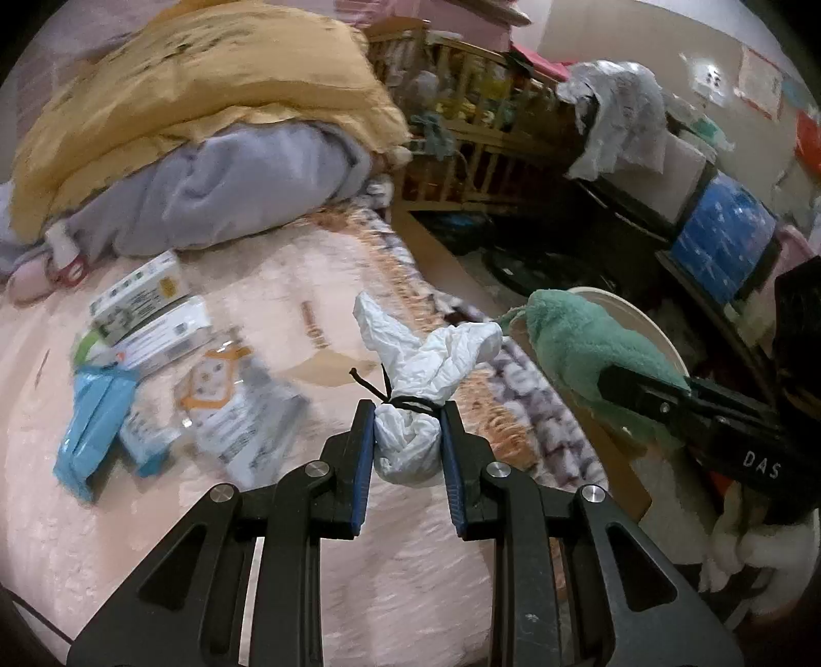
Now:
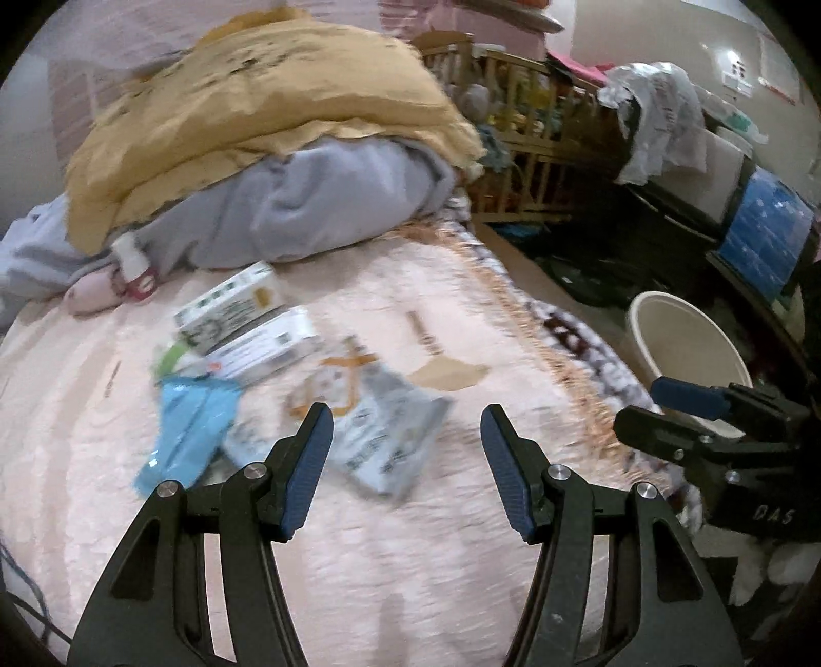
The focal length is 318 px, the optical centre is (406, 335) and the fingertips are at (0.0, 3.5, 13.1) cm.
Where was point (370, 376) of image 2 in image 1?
[243, 369]
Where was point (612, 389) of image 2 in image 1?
[514, 392]
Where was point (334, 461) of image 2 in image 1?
[211, 454]
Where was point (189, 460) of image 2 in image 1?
[93, 447]
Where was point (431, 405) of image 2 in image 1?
[289, 402]
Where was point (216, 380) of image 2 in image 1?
[120, 370]
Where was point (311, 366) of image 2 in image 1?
[199, 357]
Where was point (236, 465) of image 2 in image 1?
[133, 453]
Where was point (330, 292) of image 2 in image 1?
[234, 281]
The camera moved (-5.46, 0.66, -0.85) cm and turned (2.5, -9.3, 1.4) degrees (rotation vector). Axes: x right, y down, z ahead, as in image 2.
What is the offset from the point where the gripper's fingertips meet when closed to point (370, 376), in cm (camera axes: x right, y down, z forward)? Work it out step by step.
Same point in image 1: (243, 369)
Lens distortion: too large to triangulate
Depth by eye ~ 22.6 cm
Right of the camera = (x - centre x) * depth / focal length = (370 - 406) * 22.6 / 318 = -2.6 cm
Down from the camera = (y - centre y) * depth / focal length = (376 - 335) * 22.6 / 318 = 2.9 cm
From the fingertips = (right, down, depth) - fingertips = (-2.6, 2.9, 22.6) - (0.0, 3.5, 13.1) = (-2.6, -0.6, 9.5) cm
Between the fingers? no
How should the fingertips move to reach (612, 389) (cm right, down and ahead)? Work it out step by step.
Same point in image 1: (514, 392)
Lens distortion: too large to triangulate
Depth by eye ~ 23.3 cm
Right of the camera ~ 18.1 cm
Down from the camera ~ 4.7 cm
From the fingertips = (right, down, depth) - fingertips = (18.1, 4.7, 23.3) - (0.0, 3.5, 13.1) = (18.1, 1.2, 10.2) cm
Between the fingers? no
